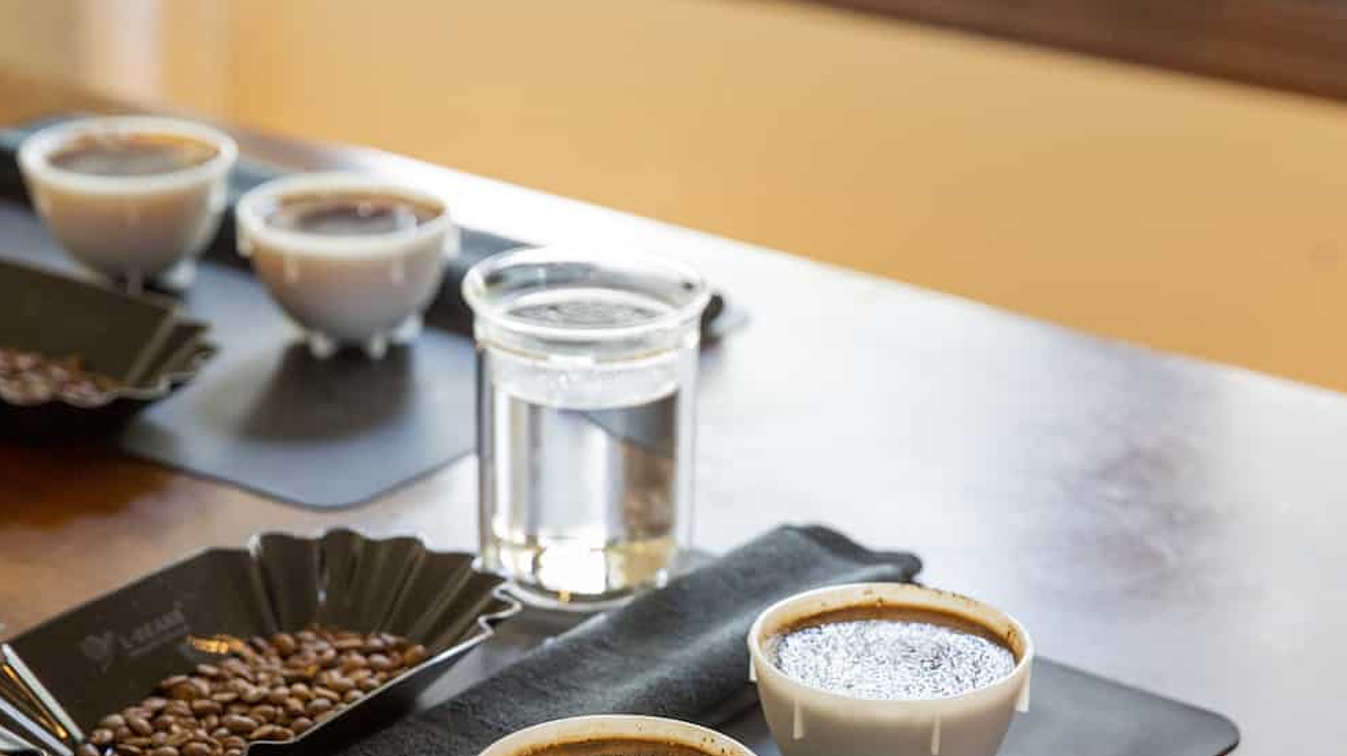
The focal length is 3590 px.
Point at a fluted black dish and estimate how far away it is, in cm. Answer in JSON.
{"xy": [240, 607], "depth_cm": 114.3}
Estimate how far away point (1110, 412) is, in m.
1.356
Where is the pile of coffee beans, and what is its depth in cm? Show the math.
Location: (249, 697)
Edge pixels: (76, 755), (418, 644)
Apparent span = √((418 − 76)² + (755 − 644)²) = 360 px
True span ≈ 10.9 cm
Distance = focal length × true span ÷ apparent span = 3590 × 10.9 ÷ 360 = 108.7 cm
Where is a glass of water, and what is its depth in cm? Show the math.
Location: (582, 420)
Edge pixels: (582, 255), (586, 605)
Apparent span = √((586 − 582)² + (605 − 255)²) = 350 px
True span ≈ 11.6 cm
Distance = focal length × true span ÷ apparent span = 3590 × 11.6 ÷ 350 = 119.0 cm
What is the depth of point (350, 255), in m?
1.346
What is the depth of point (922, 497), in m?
1.266
